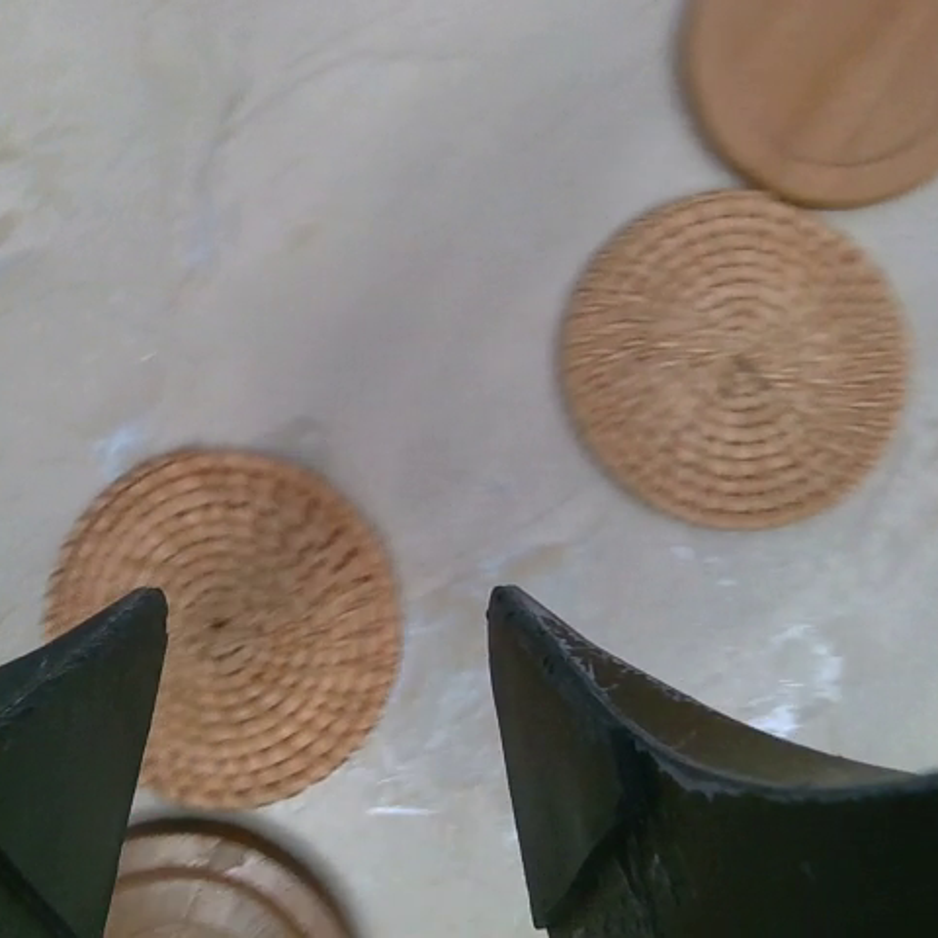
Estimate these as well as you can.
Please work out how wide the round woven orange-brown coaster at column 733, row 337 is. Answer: approx. 10.1 cm
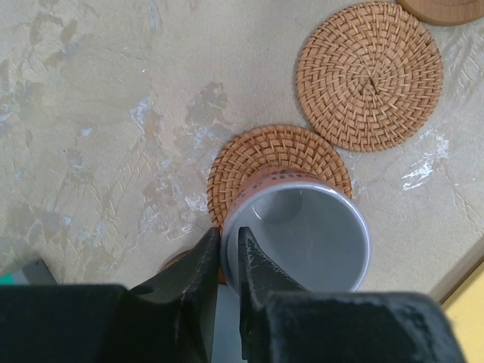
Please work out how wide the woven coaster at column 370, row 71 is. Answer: approx. 9.6 cm
